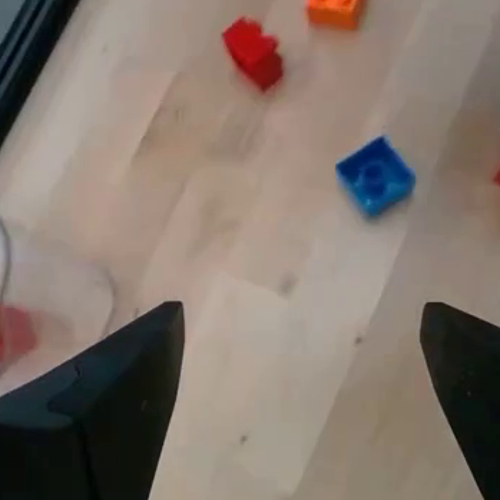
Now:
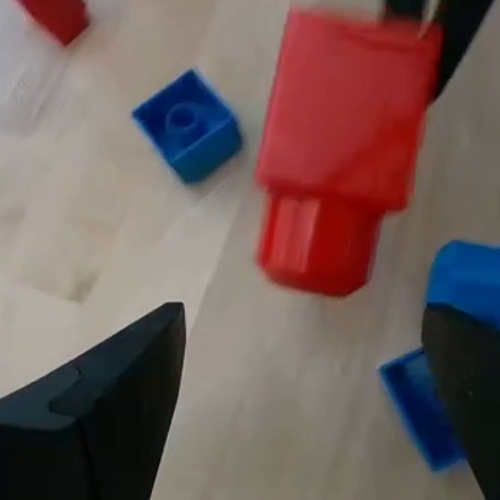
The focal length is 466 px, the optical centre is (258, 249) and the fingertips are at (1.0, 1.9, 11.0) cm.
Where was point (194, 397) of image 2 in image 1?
[372, 362]
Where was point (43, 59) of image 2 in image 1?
[246, 102]
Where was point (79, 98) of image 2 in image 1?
[278, 139]
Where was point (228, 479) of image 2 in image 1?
[389, 421]
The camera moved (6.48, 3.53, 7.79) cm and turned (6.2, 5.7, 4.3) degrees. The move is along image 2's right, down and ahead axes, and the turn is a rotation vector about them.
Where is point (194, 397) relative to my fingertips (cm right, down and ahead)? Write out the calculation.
In image 1: (372, 362)
Lens distortion: small
Without the rotation = (372, 362) rotated by (-6.2, -5.7, -4.3) degrees = (337, 407)
Parallax in x = 337 - 194 = 143 px
Pixels from centre = 337 - 258 = 79 px
Depth = (focal length * move right - pixels from centre * move ahead) / parallax = (466 * 6.48 - 79 * 7.79) / 143 = (3019.68 - 615.41) / 143 = 2404.27 / 143 = 16.8 cm
Right of the camera = (x - centre x) * depth / focal length = (194 - 258) * 16.8 / 466 = -2.3 cm
Down from the camera = (y - centre y) * depth / focal length = (397 - 249) * 16.8 / 466 = 5.3 cm
From the fingertips = (right, down, depth) - fingertips = (-2.3, 5.3, 16.8) - (1.0, 1.9, 11.0) = (-3.3, 3.4, 5.8) cm
Between the fingers? no
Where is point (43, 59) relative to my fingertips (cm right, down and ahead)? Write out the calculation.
In image 1: (246, 102)
Lens distortion: small
Without the rotation = (246, 102) rotated by (-6.2, -5.7, -4.3) degrees = (191, 158)
Parallax in x = 191 - 43 = 148 px
Pixels from centre = 191 - 258 = -67 px
Depth = (focal length * move right - pixels from centre * move ahead) / parallax = (466 * 6.48 - (-67) * 7.79) / 148 = (3019.68 - (-521.93)) / 148 = 3541.61 / 148 = 23.9 cm
Right of the camera: about -11.2 cm
Down from the camera: about -9.8 cm
From the fingertips = (right, down, depth) - fingertips = (-11.2, -9.8, 23.9) - (1.0, 1.9, 11.0) = (-12.2, -11.7, 12.9) cm
Between the fingers? no
